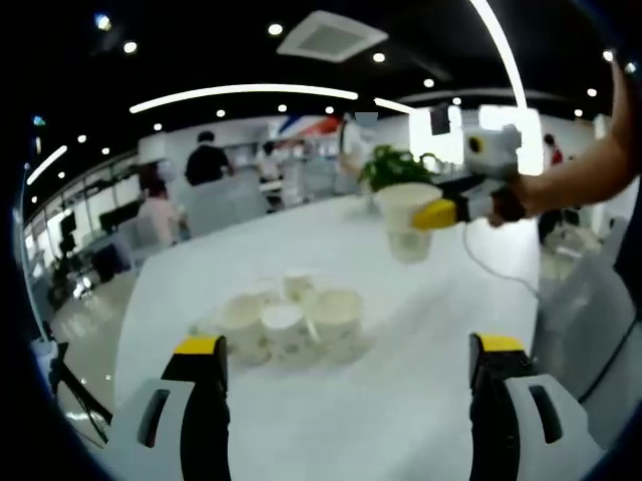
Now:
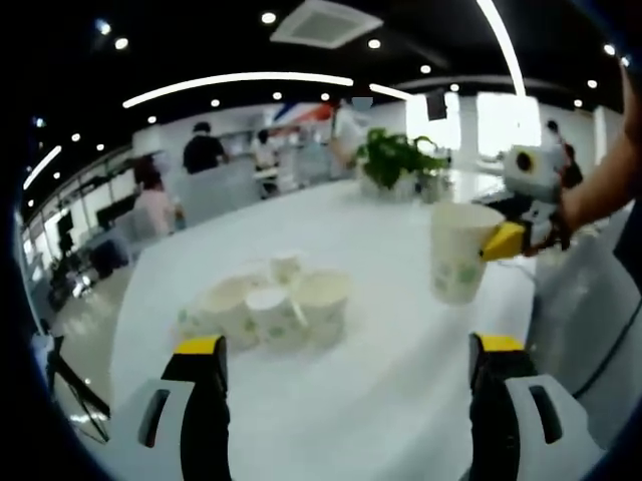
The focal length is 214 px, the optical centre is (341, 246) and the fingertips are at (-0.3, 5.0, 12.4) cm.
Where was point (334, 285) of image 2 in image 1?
[347, 304]
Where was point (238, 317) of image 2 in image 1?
[252, 334]
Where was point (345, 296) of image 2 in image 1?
[359, 314]
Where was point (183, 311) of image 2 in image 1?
[194, 325]
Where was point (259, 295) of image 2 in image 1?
[273, 313]
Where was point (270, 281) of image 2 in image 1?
[282, 298]
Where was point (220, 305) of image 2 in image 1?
[234, 322]
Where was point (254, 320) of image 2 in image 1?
[268, 337]
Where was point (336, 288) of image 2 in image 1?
[350, 306]
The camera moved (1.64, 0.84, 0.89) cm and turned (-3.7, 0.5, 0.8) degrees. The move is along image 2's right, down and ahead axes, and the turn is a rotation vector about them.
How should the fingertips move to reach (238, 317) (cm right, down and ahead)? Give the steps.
Same point in image 1: (252, 334)
Lens distortion: too large to triangulate
Depth by eye: about 23.5 cm
Right of the camera: about -12.9 cm
Down from the camera: about 8.9 cm
Offset = (right, down, depth) - fingertips = (-12.9, 8.9, 23.5) - (-0.3, 5.0, 12.4) = (-12.6, 3.9, 11.1) cm
Between the fingers? no
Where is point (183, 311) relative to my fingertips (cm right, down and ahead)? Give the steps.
Same point in image 1: (194, 325)
Lens distortion: too large to triangulate
Depth by eye: about 24.6 cm
Right of the camera: about -23.9 cm
Down from the camera: about 9.8 cm
Offset = (right, down, depth) - fingertips = (-23.9, 9.8, 24.6) - (-0.3, 5.0, 12.4) = (-23.6, 4.8, 12.2) cm
Between the fingers? no
